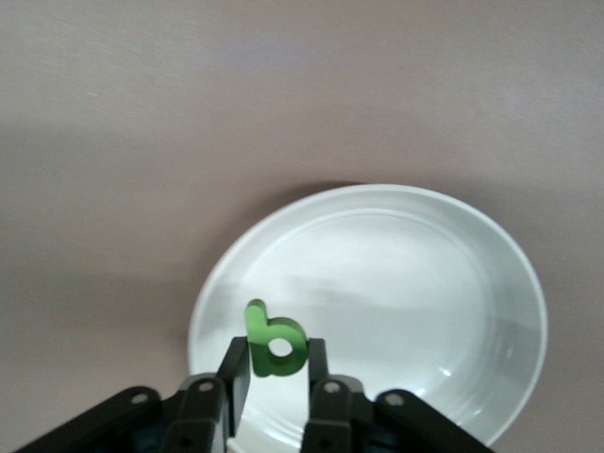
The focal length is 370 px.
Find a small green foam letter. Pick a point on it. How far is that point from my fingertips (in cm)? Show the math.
Where the fingertips would meet: pixel (280, 360), depth ≈ 16.4 cm
Small green foam letter: pixel (262, 329), depth ≈ 14.8 cm
Forward = object depth - fingertip depth = 14.8 - 16.4 = -1.6 cm
Right of the fingertips ≈ -0.6 cm
Down from the fingertips ≈ -1.9 cm
Straight-line distance = √(forward² + right² + down²) = √((-1.6)² + (-0.6)² + (-1.9)²) = 2.6 cm
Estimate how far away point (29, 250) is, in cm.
20.6
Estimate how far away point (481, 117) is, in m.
0.195
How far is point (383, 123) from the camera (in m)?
0.194
